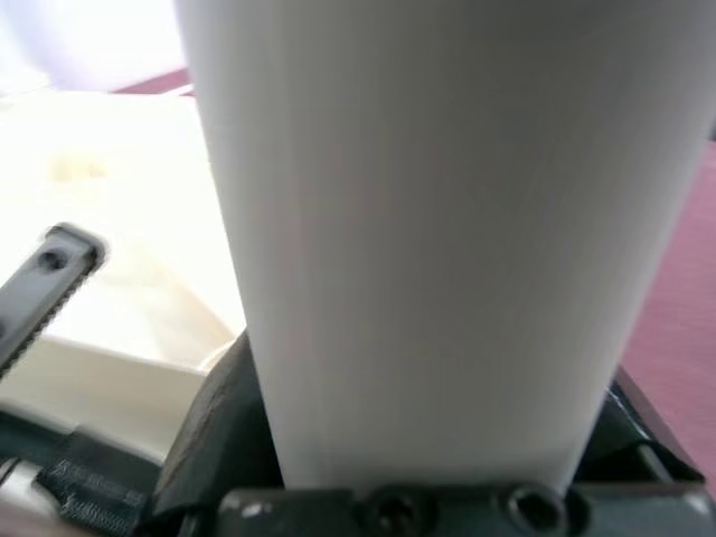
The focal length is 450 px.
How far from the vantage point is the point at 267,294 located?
60mm

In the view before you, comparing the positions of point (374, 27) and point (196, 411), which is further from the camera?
point (196, 411)

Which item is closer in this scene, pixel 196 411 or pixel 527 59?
pixel 527 59

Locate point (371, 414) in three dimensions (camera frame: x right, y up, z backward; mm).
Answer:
(2, -23, -62)

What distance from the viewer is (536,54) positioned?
0.041 meters

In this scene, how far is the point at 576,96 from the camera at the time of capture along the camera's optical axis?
43 millimetres

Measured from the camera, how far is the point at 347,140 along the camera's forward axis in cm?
4.8

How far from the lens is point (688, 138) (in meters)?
0.047

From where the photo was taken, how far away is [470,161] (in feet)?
0.152

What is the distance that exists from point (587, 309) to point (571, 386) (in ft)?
0.042

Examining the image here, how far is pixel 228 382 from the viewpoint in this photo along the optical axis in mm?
69

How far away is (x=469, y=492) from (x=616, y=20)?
0.058m

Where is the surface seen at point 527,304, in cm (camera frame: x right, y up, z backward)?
(2.0, -0.6, -5.3)

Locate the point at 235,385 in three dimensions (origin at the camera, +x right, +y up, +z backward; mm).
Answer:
(-19, -21, -69)

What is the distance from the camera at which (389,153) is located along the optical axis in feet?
0.156

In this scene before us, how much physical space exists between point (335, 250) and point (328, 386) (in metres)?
0.021

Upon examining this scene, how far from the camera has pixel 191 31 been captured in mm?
48

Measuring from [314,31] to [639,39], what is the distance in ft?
0.098

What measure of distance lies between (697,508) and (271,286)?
0.061 meters

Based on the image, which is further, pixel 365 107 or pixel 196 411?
pixel 196 411
